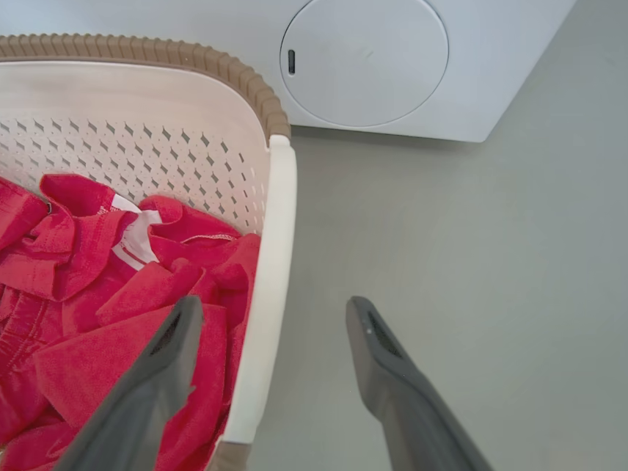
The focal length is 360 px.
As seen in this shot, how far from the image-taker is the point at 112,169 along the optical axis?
227 mm

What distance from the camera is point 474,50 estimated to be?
237 mm

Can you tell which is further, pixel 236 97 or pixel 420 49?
pixel 420 49

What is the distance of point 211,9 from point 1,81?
0.128 m

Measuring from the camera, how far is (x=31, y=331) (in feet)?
0.604

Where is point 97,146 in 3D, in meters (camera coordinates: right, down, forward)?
(-0.135, -0.057, 0.219)

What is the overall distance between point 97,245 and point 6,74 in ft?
0.344

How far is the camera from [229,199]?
0.220 metres

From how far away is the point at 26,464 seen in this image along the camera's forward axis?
0.161m

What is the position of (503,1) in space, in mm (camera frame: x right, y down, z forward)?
(98, -122, 212)

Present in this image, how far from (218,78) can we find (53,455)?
202 millimetres

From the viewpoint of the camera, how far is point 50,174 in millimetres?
224

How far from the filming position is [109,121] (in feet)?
0.682

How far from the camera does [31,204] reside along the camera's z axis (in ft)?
0.713

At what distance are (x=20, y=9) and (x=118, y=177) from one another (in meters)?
0.131

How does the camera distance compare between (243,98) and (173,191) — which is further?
(173,191)
